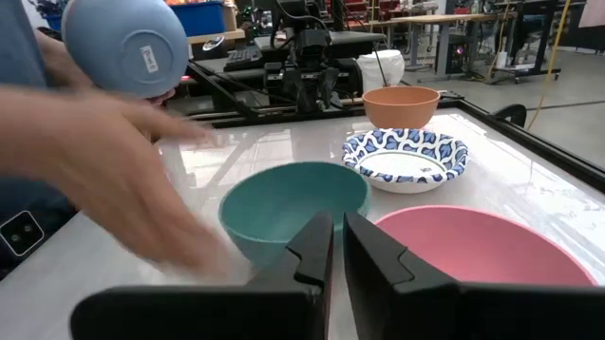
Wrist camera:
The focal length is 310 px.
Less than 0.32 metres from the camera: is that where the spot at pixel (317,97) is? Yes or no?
No
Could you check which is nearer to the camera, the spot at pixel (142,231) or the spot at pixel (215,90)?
The spot at pixel (142,231)
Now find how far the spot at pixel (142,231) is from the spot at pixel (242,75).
1.013 metres
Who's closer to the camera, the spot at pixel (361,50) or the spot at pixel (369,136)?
The spot at pixel (369,136)
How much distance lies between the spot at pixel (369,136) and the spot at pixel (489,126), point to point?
0.349 metres
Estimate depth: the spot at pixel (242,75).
1.133 metres
